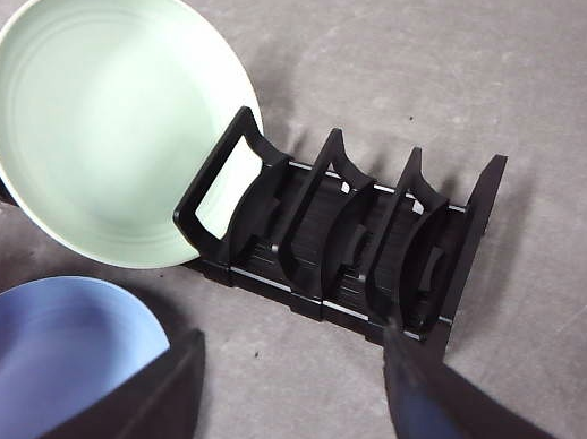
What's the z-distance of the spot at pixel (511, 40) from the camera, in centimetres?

47.3 centimetres

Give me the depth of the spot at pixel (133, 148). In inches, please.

14.6 inches

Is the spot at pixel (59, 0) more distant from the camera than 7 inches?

yes

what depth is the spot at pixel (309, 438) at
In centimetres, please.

32.0 centimetres

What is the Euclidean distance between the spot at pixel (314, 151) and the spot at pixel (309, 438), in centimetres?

23.1 centimetres

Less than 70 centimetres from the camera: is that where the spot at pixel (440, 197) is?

yes

